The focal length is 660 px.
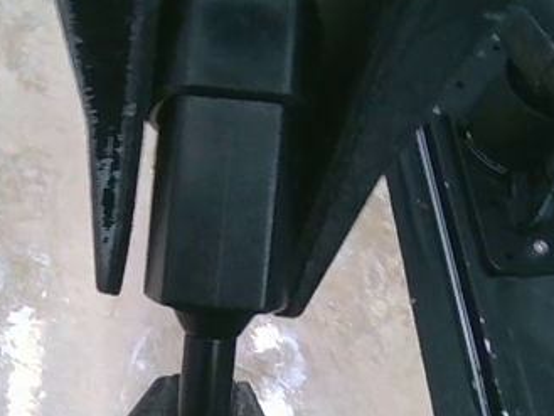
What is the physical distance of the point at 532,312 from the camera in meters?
0.41

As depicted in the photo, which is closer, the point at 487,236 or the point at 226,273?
the point at 226,273

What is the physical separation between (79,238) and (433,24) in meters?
0.31

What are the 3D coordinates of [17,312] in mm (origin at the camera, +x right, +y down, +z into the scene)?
(-137, 55, 336)

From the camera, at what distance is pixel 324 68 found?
0.11 metres

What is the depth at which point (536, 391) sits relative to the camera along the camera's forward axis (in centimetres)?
37.8

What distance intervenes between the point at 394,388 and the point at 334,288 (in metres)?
0.07

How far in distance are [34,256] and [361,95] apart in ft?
0.97

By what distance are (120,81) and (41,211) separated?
0.30m

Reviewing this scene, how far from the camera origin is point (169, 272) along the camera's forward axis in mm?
98

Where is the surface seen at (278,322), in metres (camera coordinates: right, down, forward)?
(0.001, 0.065, 0.368)

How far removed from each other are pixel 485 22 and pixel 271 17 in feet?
0.10

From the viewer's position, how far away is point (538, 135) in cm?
42.2

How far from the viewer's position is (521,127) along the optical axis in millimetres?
425

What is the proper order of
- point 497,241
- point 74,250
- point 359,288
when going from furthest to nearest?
point 497,241
point 359,288
point 74,250

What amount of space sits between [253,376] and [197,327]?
9.92 inches

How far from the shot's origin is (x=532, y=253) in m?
0.42

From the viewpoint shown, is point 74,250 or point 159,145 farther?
point 74,250

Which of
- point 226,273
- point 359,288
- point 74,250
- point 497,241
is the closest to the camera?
point 226,273

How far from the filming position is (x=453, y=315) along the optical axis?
1.319 ft

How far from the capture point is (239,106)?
0.10 m

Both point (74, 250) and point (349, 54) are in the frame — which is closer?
point (349, 54)

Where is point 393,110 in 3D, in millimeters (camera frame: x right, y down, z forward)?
(18, -15, 105)
